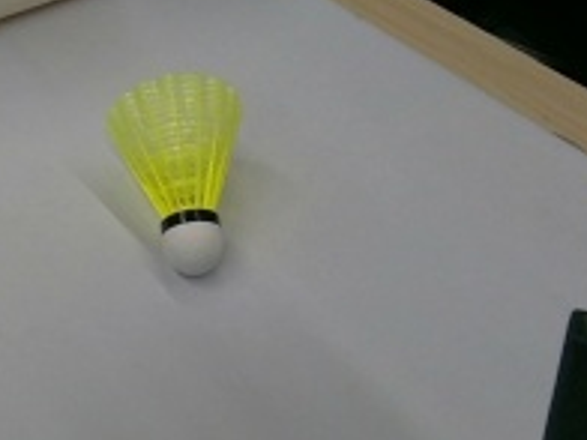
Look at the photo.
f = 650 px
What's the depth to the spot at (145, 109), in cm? About 28.0 cm
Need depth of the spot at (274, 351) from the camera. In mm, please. About 267 mm
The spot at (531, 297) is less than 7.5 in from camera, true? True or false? False
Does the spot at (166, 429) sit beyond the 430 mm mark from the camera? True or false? False
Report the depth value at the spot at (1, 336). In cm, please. About 24.3 cm
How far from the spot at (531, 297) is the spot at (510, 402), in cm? About 5.8 cm
